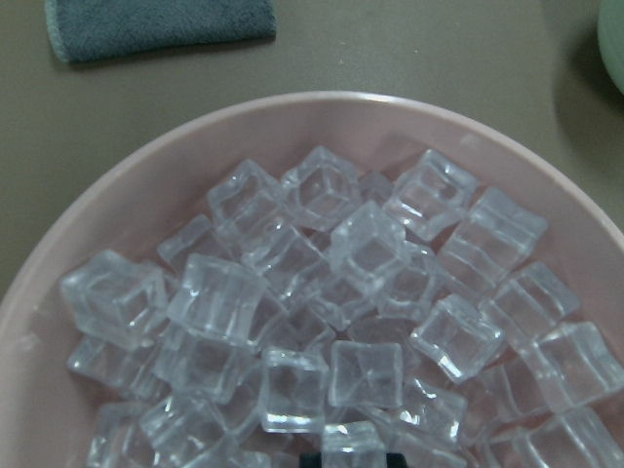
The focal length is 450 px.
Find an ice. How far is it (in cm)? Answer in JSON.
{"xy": [432, 194], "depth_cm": 16.5}
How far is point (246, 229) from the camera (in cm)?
16.6
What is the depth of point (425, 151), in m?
0.160
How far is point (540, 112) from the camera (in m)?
0.266
